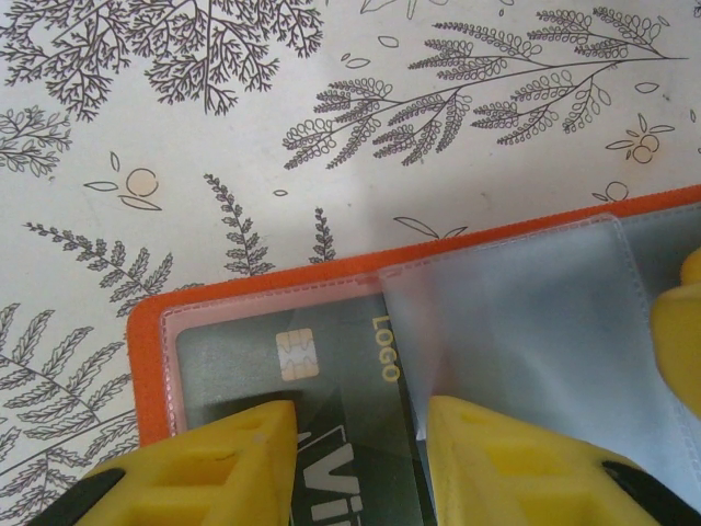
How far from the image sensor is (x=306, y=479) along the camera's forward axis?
3.73 inches

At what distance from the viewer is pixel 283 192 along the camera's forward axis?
10.5cm

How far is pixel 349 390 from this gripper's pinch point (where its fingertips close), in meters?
0.007

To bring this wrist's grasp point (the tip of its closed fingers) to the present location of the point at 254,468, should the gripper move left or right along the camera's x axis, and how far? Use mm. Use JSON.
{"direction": "left", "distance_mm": 17}

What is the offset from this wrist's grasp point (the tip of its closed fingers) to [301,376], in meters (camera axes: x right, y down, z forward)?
(-0.014, -0.008, 0.005)

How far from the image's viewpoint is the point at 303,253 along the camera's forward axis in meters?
0.10

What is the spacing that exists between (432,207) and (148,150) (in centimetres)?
7.2

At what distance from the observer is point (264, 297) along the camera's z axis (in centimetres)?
10.1

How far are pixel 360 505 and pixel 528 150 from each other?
0.312 ft

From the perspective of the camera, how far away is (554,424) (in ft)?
0.31

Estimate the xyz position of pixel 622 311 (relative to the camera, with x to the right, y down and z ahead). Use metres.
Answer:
(0.062, 0.011, 0.098)

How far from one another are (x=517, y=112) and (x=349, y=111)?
0.144ft

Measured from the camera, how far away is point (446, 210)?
107 millimetres

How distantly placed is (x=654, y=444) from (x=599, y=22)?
0.11 m

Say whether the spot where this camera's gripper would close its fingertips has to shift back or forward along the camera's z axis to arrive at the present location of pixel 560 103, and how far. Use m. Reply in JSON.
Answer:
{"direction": "forward", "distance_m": 0.018}

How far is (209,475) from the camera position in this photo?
0.239 feet

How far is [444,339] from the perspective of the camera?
9.7cm

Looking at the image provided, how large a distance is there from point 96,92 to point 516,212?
109 mm

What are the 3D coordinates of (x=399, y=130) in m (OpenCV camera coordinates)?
(0.011, -0.034, 0.109)

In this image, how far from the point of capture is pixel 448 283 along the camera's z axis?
0.10 meters

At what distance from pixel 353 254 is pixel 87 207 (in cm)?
6.5

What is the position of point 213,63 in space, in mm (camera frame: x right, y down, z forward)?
(-36, -51, 108)
